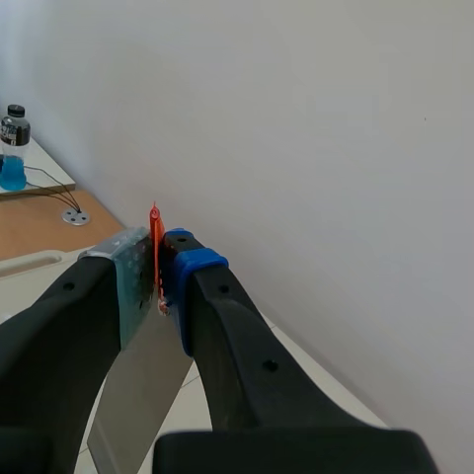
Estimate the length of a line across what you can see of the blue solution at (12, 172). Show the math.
Actual size ≈ 9.0 cm
Endpoints: (12, 156), (12, 190)
Size in the image = 190 - 156 = 34 px
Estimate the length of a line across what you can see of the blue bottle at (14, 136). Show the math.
Actual size ≈ 22.6 cm
Endpoints: (14, 190), (15, 105)
Size in the image = sqrt((15 - 14)^2 + (190 - 105)^2) = 85 px
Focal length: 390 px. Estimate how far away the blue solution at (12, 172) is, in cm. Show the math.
Depth = focal length * actual size / size in the image = 390 * 9.0 / 34 = 103.2 cm
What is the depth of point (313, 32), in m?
0.600
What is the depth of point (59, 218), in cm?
101.2
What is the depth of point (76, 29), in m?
1.025
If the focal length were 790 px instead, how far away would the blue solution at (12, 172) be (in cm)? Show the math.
Depth = focal length * actual size / size in the image = 790 * 9.0 / 34 = 209.1 cm
